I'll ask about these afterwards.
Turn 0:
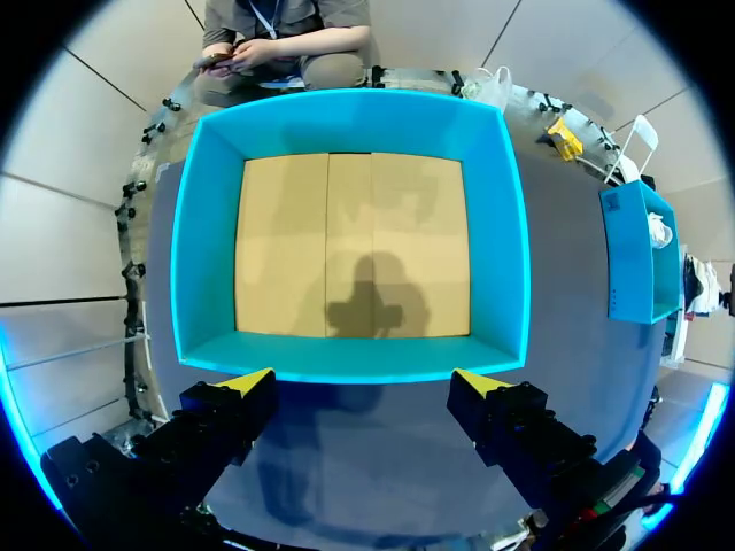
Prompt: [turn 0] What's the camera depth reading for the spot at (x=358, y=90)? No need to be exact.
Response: 20 centimetres.

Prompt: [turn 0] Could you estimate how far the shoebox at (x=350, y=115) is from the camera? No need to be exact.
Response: 25 centimetres.

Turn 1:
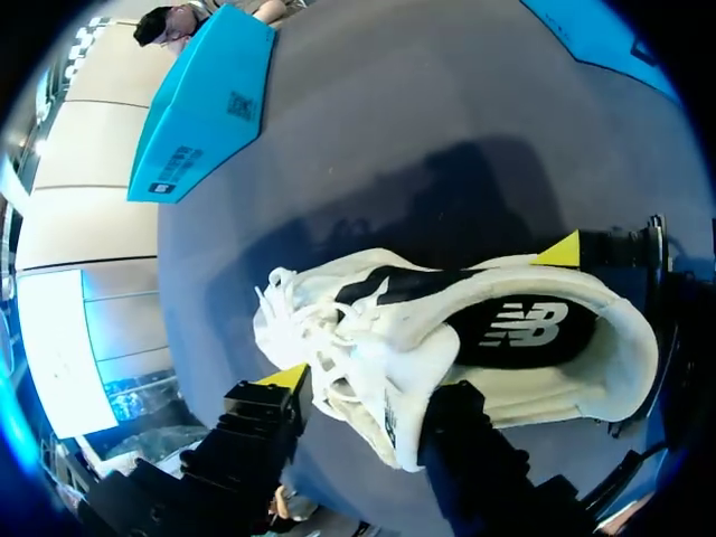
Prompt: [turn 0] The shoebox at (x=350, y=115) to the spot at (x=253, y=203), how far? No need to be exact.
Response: 20 centimetres.

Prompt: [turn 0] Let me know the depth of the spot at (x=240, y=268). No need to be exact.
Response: 33 centimetres.

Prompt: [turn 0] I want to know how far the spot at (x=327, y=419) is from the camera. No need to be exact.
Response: 34 centimetres.

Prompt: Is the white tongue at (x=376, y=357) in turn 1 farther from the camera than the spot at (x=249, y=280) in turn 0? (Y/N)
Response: N.

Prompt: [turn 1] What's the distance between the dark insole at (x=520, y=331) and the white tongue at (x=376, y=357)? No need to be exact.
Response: 10 centimetres.

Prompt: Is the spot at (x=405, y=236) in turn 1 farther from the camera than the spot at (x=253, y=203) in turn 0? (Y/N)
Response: N.

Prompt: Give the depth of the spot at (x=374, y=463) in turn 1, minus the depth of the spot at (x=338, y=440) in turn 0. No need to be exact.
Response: -12 centimetres.

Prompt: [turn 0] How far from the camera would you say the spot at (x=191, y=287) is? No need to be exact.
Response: 23 centimetres.

